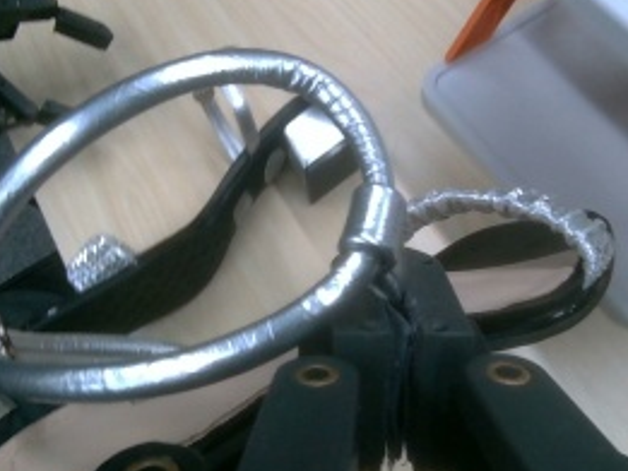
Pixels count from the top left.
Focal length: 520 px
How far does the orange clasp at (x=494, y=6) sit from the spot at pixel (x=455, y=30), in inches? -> 2.5 inches
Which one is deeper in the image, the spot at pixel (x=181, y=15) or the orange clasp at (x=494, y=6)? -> The spot at pixel (x=181, y=15)
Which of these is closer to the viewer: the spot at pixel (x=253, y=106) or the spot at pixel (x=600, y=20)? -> The spot at pixel (x=600, y=20)
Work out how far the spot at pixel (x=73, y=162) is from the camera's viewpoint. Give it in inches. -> 16.9 inches
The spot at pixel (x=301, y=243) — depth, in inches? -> 14.8 inches
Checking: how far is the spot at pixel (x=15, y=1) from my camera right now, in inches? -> 15.0 inches
